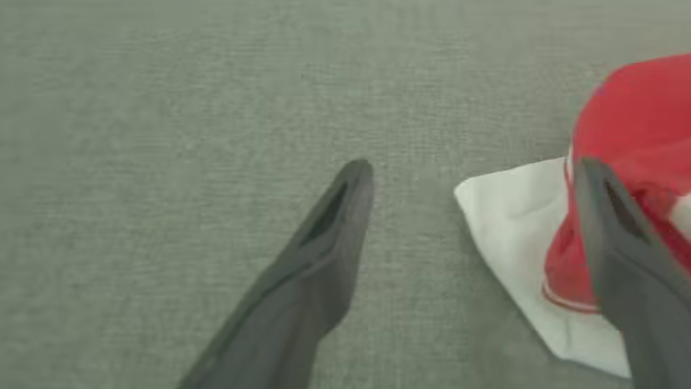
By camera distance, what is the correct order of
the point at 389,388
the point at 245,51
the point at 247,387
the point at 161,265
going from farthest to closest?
the point at 245,51
the point at 161,265
the point at 389,388
the point at 247,387

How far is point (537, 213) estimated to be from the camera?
0.574 feet

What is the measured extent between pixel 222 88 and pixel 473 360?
0.15m

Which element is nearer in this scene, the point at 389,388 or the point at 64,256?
the point at 389,388

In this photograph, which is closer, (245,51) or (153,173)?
(153,173)

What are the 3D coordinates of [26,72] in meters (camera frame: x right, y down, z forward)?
(-0.123, -0.049, 0.227)

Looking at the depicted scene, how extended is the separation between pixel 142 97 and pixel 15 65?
0.183 ft

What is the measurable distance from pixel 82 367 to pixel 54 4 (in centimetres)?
17.9

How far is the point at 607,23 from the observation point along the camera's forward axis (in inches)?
10.84

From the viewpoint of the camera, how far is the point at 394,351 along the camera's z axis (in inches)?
6.06

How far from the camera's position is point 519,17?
0.27 meters

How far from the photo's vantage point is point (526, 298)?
159mm

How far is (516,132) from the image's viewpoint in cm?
20.8

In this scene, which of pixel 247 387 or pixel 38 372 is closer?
pixel 247 387

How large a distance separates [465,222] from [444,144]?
0.04 meters

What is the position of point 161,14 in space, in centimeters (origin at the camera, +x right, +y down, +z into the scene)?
(-8.4, -8.4, 25.6)

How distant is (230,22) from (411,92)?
9.4 centimetres

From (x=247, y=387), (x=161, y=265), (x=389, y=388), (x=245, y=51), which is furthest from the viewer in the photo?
(x=245, y=51)

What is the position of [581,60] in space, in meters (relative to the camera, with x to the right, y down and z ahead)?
(0.122, -0.071, 0.245)

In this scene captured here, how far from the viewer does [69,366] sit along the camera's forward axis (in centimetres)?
15.6

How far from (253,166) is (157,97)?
53 millimetres

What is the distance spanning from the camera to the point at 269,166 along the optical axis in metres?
0.20

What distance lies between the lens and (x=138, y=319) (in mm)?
163
